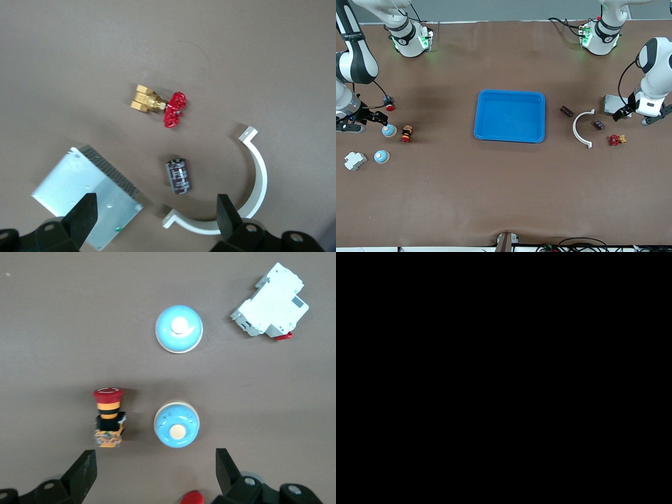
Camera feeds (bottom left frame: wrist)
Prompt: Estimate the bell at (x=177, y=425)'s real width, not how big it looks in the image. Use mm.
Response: roughly 60 mm

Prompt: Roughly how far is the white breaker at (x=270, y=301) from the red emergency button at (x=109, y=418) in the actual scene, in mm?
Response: roughly 253 mm

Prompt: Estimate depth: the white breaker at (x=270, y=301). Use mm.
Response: roughly 245 mm

